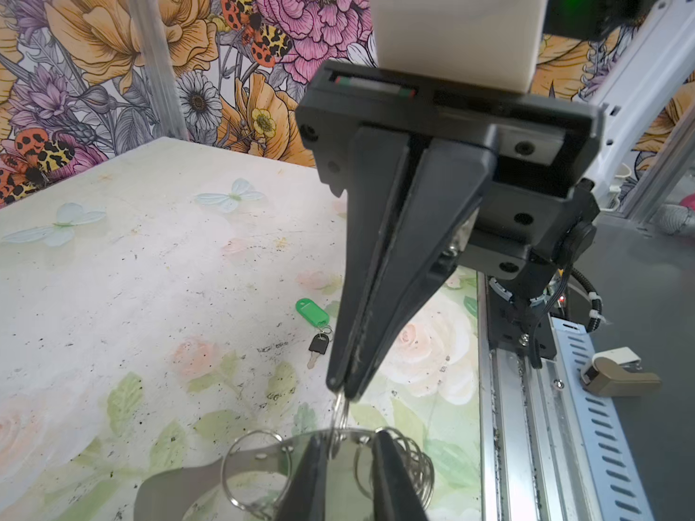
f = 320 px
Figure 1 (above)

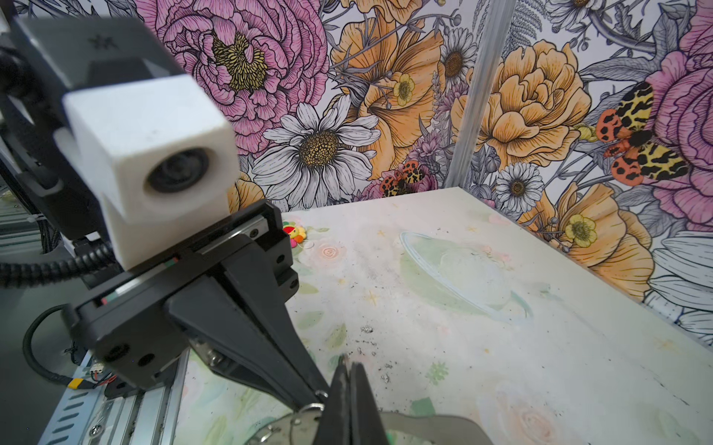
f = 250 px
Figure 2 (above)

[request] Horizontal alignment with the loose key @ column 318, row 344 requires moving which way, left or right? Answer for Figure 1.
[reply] left
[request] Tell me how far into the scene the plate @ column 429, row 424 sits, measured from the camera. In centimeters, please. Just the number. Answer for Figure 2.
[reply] 28.0
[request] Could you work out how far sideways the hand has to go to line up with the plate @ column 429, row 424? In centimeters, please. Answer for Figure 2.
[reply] 8.8 to the right
